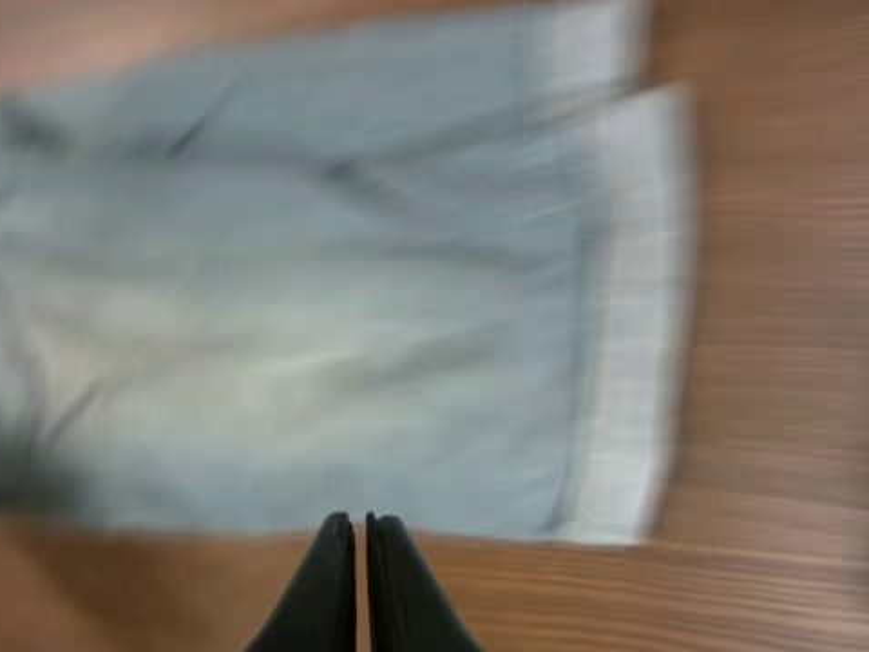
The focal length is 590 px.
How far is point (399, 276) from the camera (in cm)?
27.9
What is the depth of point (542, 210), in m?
0.254
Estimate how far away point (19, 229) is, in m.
0.337
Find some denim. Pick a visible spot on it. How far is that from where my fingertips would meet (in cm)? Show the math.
Where the fingertips would meet: at (371, 540), depth ≈ 9.5 cm
Denim: at (268, 326), depth ≈ 30.5 cm
Forward = object depth - fingertip depth = 30.5 - 9.5 = 21.0 cm
Right of the fingertips ≈ -5.4 cm
Down from the fingertips ≈ -3.4 cm
Distance = √(forward² + right² + down²) = √(21.0² + (-5.4)² + (-3.4)²) = 21.9 cm
